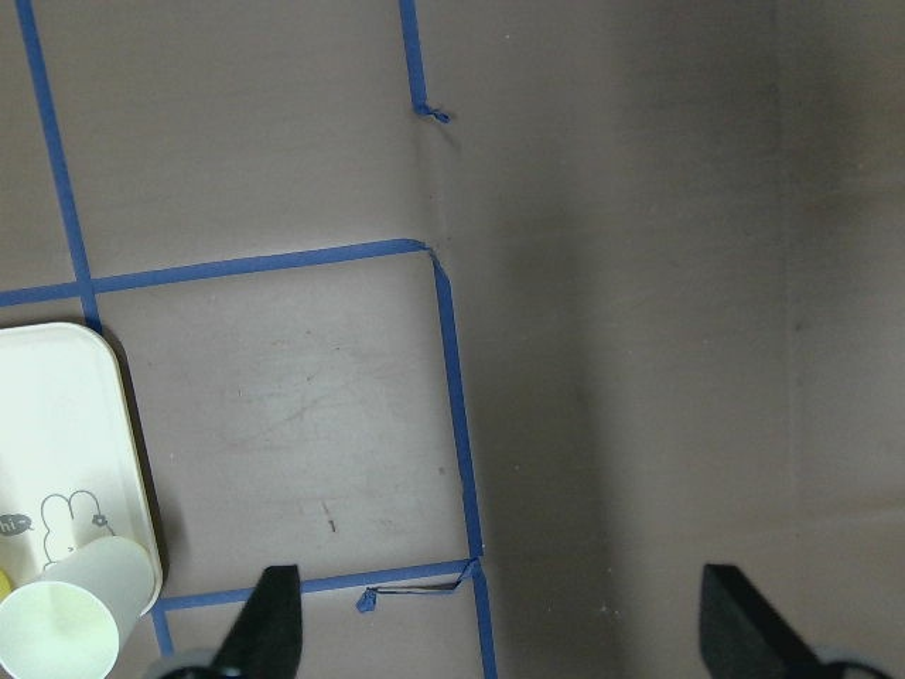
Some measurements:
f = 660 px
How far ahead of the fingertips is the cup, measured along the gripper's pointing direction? 269 mm.
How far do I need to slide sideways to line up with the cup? 282 mm left.
